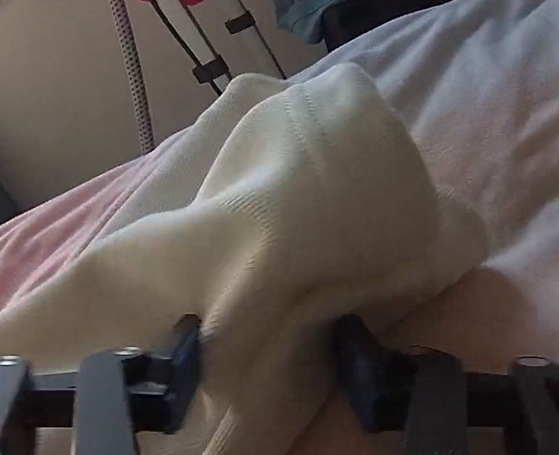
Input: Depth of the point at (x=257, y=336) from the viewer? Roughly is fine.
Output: Roughly 11 centimeters
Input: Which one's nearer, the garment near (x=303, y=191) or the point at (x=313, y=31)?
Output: The garment near (x=303, y=191)
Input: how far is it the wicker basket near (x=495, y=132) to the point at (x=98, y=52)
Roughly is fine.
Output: Not in this picture
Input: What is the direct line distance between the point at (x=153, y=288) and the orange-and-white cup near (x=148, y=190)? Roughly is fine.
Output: No orange-and-white cup in view
